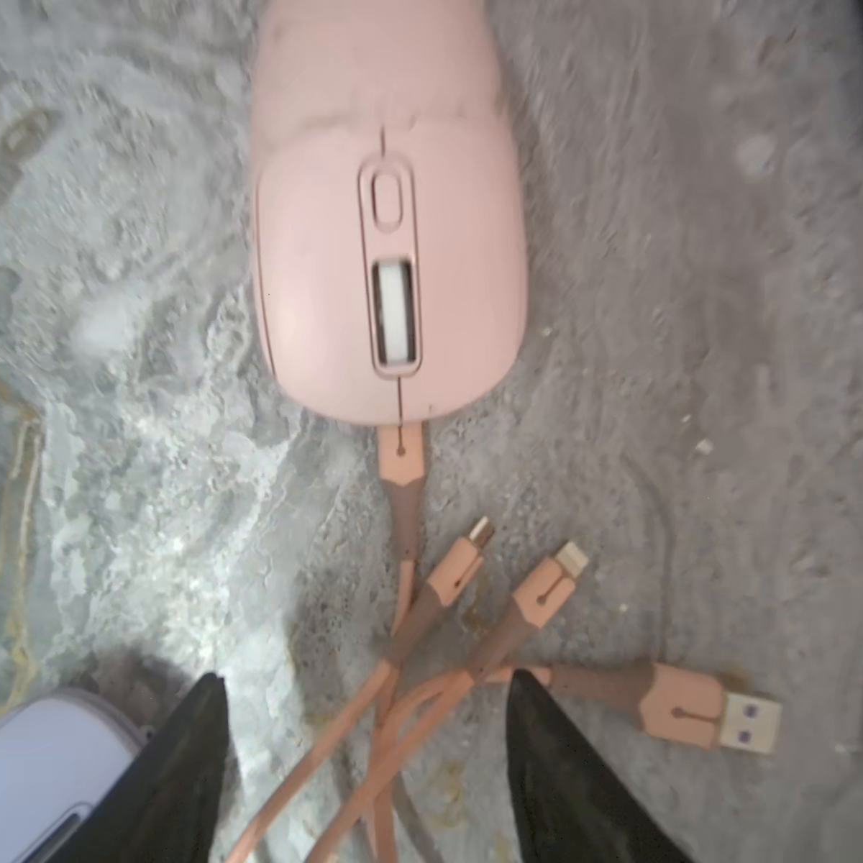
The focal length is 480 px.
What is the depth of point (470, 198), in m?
0.097
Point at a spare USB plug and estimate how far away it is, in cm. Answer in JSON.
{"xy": [744, 720], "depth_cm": 10.6}
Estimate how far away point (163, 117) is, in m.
0.129
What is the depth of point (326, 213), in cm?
9.7
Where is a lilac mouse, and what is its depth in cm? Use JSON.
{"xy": [7, 778], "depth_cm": 9.7}
